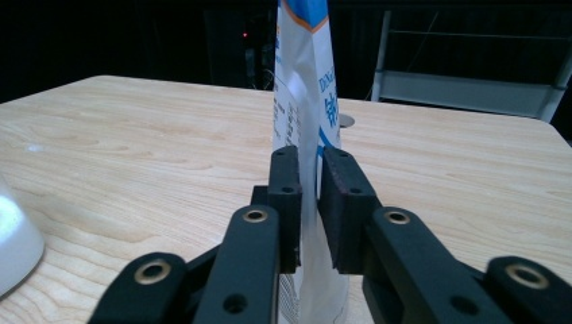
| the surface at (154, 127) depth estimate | 385 mm. |
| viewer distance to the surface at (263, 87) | 1888 mm. |
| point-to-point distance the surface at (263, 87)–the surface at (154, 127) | 1565 mm. |
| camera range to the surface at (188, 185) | 270 mm. |
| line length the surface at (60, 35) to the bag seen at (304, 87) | 1210 mm. |
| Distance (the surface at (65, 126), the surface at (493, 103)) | 1583 mm. |
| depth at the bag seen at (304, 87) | 103 mm. |
